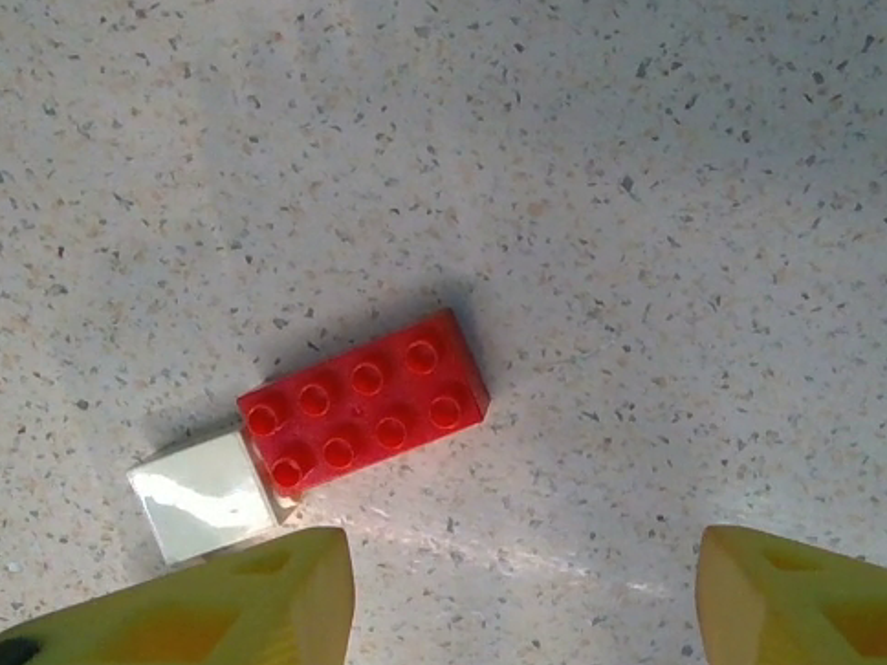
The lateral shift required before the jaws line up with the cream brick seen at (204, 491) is nine centimetres left.
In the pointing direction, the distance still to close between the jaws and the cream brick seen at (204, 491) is nine centimetres.
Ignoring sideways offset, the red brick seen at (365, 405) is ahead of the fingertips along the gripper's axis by ten centimetres.
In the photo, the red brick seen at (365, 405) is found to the left of the gripper.
